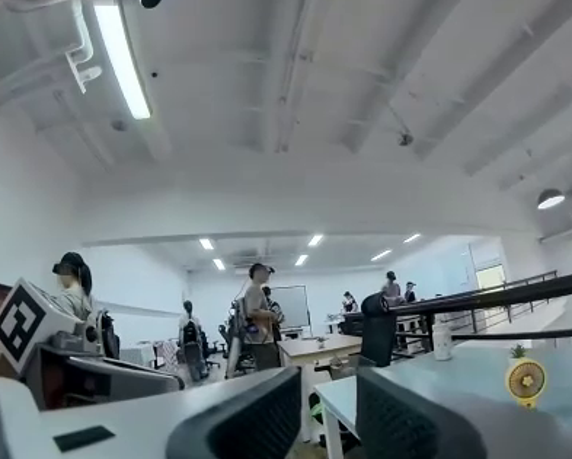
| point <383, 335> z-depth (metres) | 1.2 |
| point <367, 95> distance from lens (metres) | 2.5 |
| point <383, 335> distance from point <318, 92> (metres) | 2.7 |
